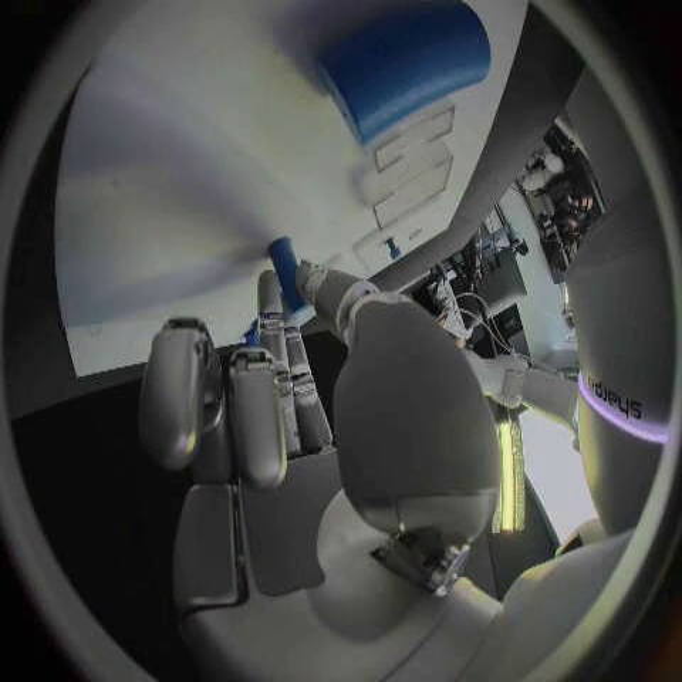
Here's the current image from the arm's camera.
Query: Please report the distance between the lens and the small blue peg at (286, 269).
(1) 3.9 cm
(2) 8.0 cm
(3) 5.6 cm
(4) 11.4 cm
Result: (4) 11.4 cm
Query: Please report the distance between the lens and the surface at (291, 210).
(1) 11.0 cm
(2) 19.2 cm
Result: (1) 11.0 cm
Query: Please report the distance between the lens and the surface at (192, 279).
(1) 6.3 cm
(2) 16.9 cm
(3) 10.3 cm
(4) 27.5 cm
Result: (3) 10.3 cm
Query: Please report the distance between the lens and the surface at (333, 149).
(1) 2.8 cm
(2) 14.6 cm
(3) 4.8 cm
(4) 8.4 cm
Result: (4) 8.4 cm
